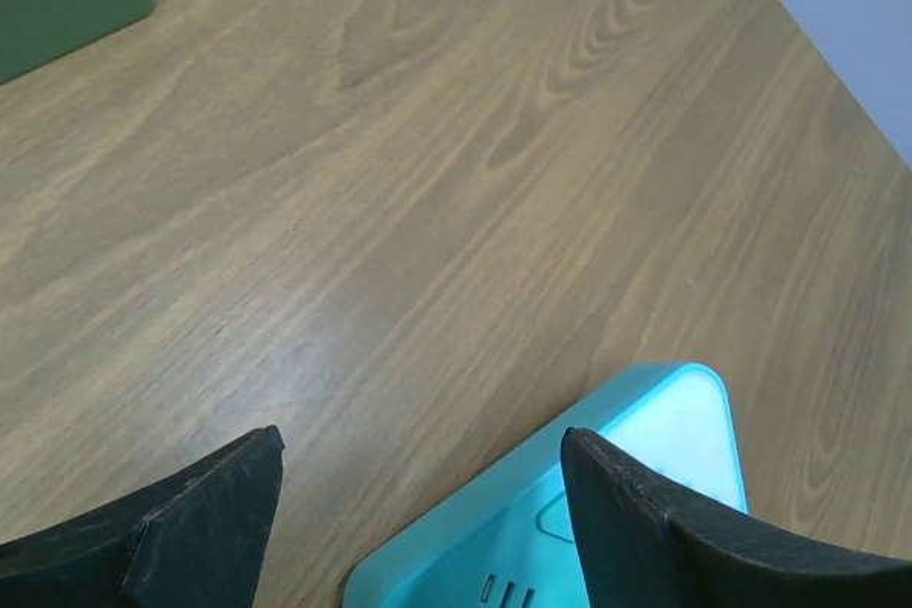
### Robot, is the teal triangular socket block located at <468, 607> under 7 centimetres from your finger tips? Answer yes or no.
Yes.

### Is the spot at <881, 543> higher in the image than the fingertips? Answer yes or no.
No.

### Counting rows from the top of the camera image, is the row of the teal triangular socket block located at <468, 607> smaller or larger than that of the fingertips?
Larger.

